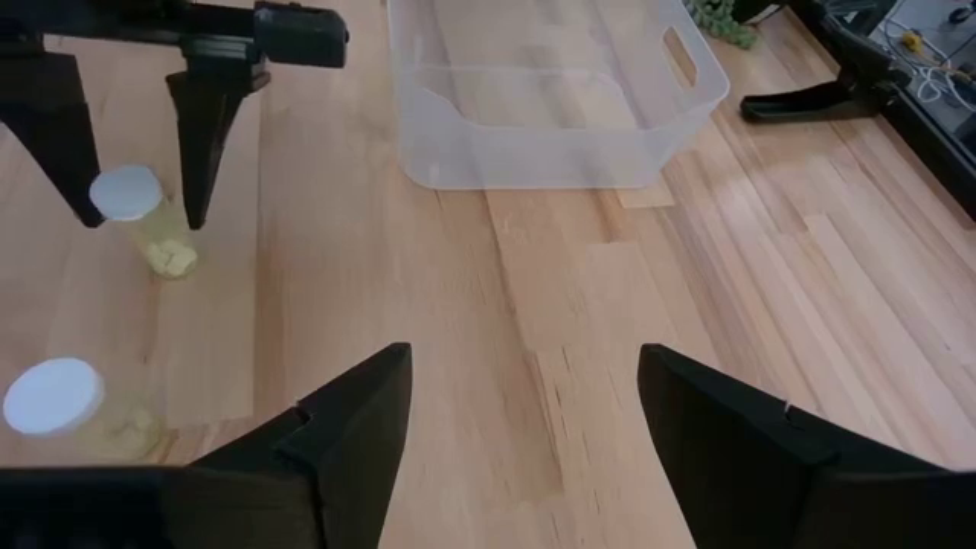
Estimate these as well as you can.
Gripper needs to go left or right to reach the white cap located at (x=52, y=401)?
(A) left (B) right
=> (A)
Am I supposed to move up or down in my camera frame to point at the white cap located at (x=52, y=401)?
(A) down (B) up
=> (A)
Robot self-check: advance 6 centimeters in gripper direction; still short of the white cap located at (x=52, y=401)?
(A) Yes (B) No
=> (B)
